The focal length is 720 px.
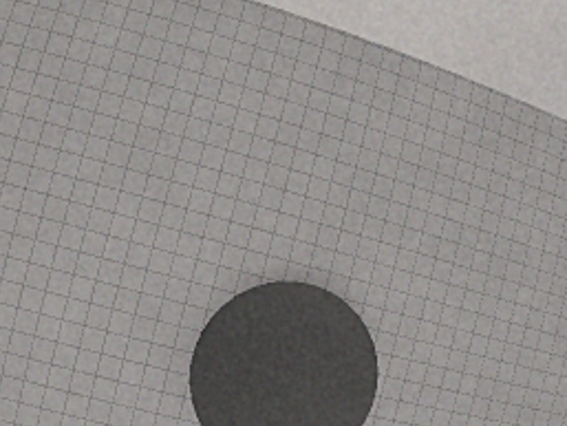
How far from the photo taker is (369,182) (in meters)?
0.372

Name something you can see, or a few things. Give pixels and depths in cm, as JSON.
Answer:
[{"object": "coaster", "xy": [283, 376], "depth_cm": 35.0}]

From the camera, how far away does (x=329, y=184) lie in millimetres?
366

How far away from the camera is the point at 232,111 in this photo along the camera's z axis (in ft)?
1.167

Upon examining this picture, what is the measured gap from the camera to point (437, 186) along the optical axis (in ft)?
1.251

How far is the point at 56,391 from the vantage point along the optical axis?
32.6cm

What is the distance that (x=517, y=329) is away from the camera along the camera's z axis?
389 millimetres
